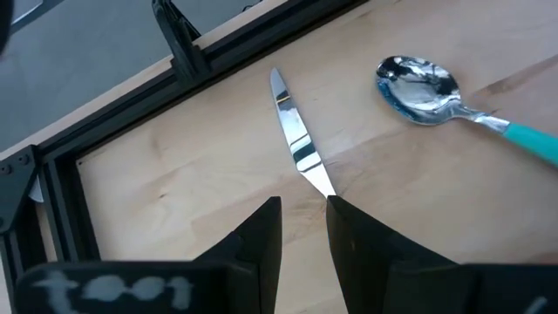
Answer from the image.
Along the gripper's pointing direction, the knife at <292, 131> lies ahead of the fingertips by 108 mm.
